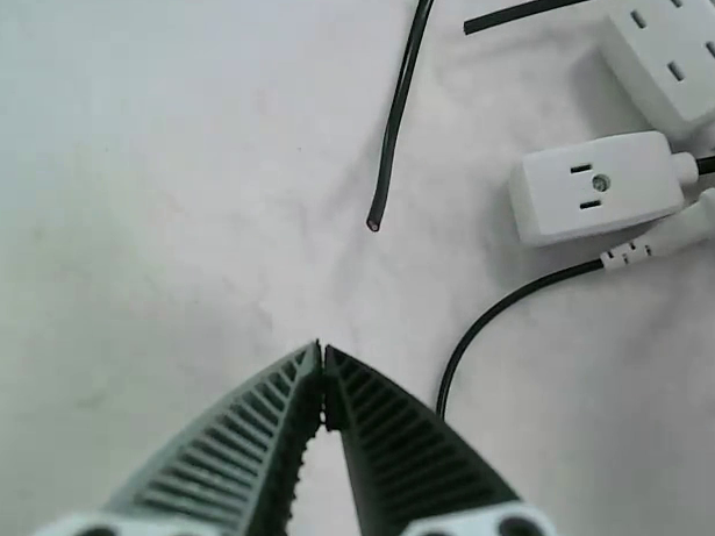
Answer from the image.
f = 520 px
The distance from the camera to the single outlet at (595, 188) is 0.168 m.
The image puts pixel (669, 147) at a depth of 0.182 m.
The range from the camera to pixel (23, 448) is 0.208 m.
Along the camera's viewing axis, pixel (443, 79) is 0.200 m out.
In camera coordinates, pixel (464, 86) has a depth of 0.198 m.
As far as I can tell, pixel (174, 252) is 0.208 m from the camera.
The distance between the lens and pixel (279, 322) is 0.198 m.
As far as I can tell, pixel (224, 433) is 0.096 m from the camera.
